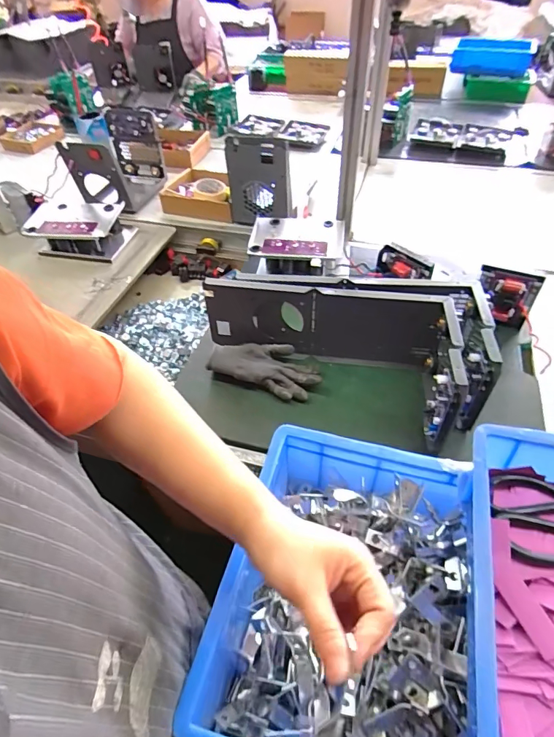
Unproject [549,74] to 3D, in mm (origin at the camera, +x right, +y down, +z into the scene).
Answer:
(1164, -1259, 1884)

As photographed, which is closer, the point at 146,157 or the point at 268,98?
the point at 146,157

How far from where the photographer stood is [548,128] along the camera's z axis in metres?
1.35

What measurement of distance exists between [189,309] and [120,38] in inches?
64.24

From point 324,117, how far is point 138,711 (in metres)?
1.92

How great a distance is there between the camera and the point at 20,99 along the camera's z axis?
2044mm

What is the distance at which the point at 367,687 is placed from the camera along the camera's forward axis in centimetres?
42.0

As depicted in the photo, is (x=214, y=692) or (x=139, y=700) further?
(x=214, y=692)

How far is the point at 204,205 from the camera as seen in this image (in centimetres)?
114.2

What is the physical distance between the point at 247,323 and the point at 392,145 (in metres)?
1.05

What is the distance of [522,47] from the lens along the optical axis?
1751 mm

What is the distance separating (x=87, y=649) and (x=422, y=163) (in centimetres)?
150.4

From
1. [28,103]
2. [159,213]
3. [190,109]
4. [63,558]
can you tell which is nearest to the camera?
[63,558]

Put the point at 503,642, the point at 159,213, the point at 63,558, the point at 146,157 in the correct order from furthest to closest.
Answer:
the point at 146,157, the point at 159,213, the point at 503,642, the point at 63,558

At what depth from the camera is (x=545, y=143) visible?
1.35 meters

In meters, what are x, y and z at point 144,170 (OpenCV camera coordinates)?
(-0.397, -0.591, 1.303)

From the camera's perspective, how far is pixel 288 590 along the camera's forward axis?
28.6cm

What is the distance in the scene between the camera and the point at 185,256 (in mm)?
1113

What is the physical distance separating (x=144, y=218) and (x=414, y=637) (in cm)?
110.4

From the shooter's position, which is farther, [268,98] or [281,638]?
[268,98]

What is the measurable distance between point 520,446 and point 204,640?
33.7 centimetres

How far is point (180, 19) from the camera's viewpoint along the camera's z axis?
77.87 inches

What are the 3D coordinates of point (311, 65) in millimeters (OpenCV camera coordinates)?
(141, -1252, 1807)
